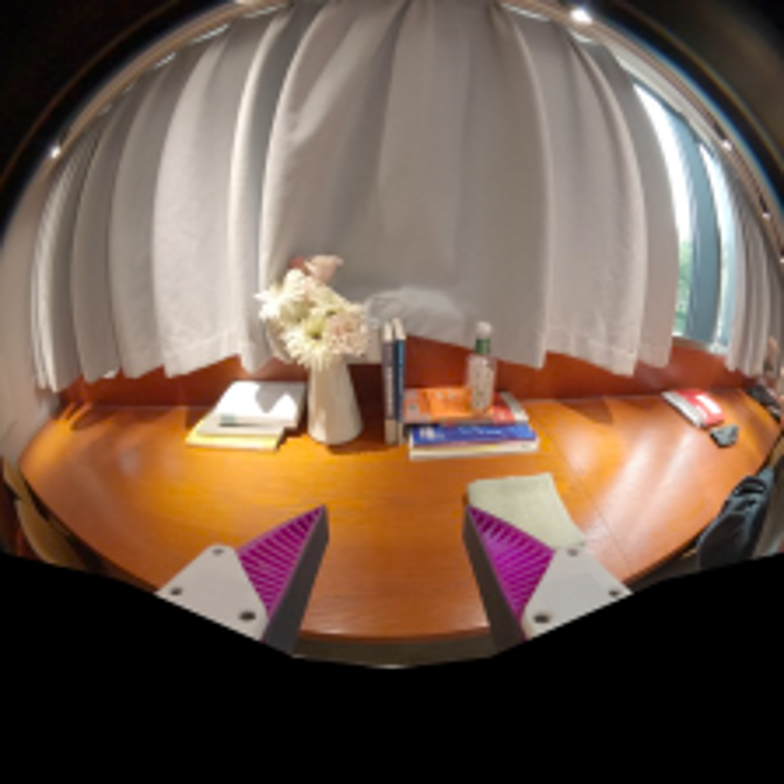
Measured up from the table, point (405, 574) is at 0.000 metres.
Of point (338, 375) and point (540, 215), point (338, 375) is lower.
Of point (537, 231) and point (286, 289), point (537, 231) is higher.
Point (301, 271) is 0.377 metres above the table.
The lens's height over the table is 0.418 metres.
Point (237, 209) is 0.528 metres above the table.
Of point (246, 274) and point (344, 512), point (246, 274) is higher.
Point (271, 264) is 0.398 metres above the table.
